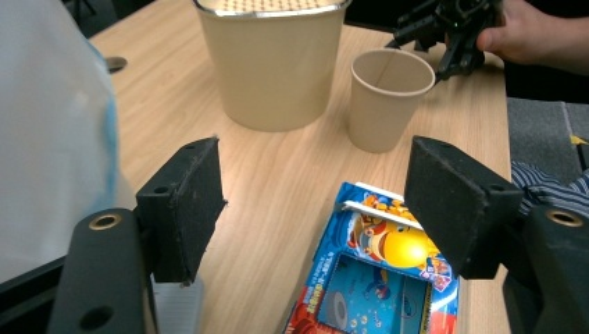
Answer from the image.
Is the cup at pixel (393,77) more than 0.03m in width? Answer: yes
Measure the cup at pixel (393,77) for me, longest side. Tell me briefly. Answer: Judging from the image, the cup at pixel (393,77) is about 0.098m long.
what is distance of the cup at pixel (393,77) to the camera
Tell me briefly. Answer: Along the camera's viewing axis, the cup at pixel (393,77) is 0.308m out.
